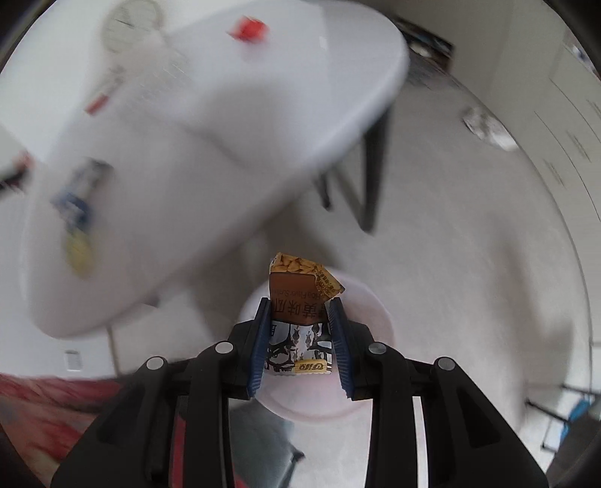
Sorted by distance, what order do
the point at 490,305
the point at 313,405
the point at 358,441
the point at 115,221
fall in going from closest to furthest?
1. the point at 115,221
2. the point at 313,405
3. the point at 358,441
4. the point at 490,305

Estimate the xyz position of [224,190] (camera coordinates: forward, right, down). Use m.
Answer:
(0.170, -0.059, -0.044)

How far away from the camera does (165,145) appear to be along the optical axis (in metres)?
0.205

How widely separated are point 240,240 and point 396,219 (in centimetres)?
91.0

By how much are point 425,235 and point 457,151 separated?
24.13 inches

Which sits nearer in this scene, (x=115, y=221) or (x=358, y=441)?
(x=115, y=221)

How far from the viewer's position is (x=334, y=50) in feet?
0.744

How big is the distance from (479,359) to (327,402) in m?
0.812

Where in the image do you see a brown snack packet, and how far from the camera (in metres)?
[300,304], 0.114 metres

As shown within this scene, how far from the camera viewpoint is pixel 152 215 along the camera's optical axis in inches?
6.89

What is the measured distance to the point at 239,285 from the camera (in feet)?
3.123

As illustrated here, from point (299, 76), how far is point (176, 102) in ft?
0.553

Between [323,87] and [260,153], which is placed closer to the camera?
[260,153]

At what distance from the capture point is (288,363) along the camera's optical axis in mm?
110

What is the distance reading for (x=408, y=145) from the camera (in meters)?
1.056

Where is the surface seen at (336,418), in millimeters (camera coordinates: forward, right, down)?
(290, 57, 272)

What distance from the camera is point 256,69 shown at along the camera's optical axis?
230mm

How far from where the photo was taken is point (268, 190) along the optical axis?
0.537 ft

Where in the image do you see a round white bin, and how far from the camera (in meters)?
[360, 300], 0.398 meters
